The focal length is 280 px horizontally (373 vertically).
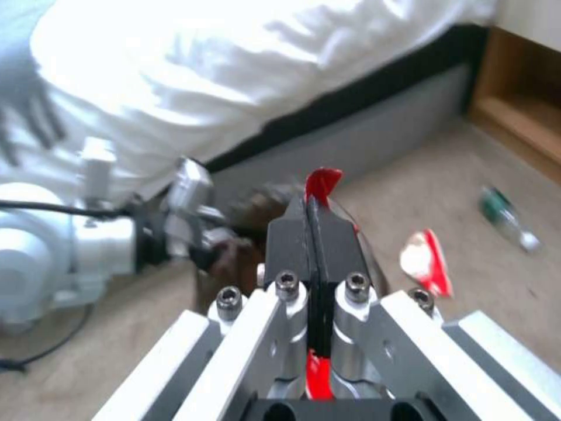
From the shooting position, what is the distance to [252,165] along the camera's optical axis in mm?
841

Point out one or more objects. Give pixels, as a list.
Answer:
- red scrap (323, 180)

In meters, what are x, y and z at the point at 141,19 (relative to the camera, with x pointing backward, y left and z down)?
(-0.526, 0.261, -0.267)

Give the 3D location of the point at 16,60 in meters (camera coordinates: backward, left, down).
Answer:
(-0.475, 0.444, -0.189)

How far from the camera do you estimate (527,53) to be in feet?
3.463

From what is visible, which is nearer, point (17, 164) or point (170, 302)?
point (17, 164)

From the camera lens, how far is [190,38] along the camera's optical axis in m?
0.560

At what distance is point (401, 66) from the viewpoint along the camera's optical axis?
90.2 cm

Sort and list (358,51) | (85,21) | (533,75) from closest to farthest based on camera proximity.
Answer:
1. (85,21)
2. (358,51)
3. (533,75)

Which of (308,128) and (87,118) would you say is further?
(308,128)

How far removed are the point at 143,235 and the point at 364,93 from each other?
0.734m

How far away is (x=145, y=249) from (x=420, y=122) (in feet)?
3.383

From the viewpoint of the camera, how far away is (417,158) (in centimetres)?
105.2

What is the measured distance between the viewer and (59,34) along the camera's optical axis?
1.612 feet

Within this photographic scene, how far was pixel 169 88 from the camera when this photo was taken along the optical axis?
57.4 centimetres

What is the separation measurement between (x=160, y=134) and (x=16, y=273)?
0.337 metres

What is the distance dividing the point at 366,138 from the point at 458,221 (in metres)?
0.350

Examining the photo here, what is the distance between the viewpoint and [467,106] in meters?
1.120
